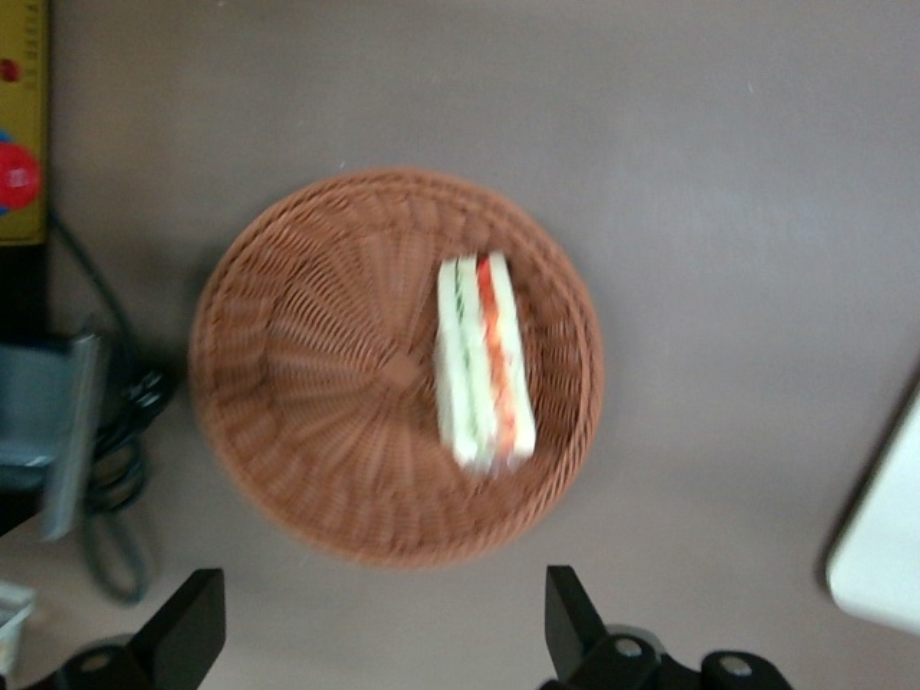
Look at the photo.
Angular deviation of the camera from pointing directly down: 12°
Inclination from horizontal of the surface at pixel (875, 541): 1°
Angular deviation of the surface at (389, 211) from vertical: 41°
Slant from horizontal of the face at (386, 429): 2°
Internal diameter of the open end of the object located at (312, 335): 11 inches
